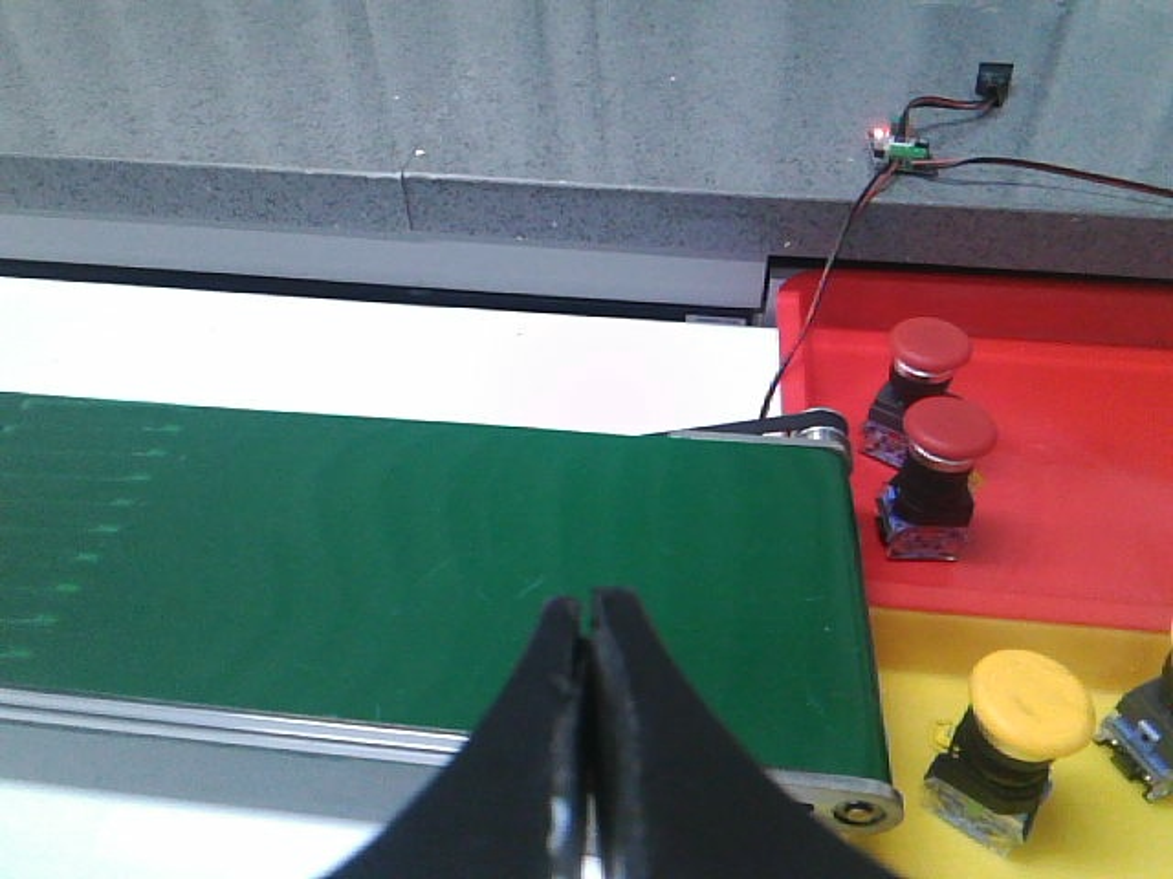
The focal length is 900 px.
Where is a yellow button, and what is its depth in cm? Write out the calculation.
Position in the image: (1032, 705)
Endpoints: (974, 705), (1091, 705)
Size in the image = 1091 - 974 = 117 px
Actual size: about 3.6 cm
Distance from the camera = focal length * actual size / size in the image = 900 * 3.6 / 117 = 27.7 cm
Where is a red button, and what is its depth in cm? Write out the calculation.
Position in the image: (930, 347)
Endpoints: (891, 346), (970, 346)
Size in the image = 970 - 891 = 79 px
Actual size: about 3.6 cm
Distance from the camera = focal length * actual size / size in the image = 900 * 3.6 / 79 = 41.0 cm
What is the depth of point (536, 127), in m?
0.578
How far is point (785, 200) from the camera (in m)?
0.510
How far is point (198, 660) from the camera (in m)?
0.320
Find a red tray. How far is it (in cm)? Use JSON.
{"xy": [1069, 370], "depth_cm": 53.5}
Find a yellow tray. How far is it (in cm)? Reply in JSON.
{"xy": [1096, 828], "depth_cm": 34.0}
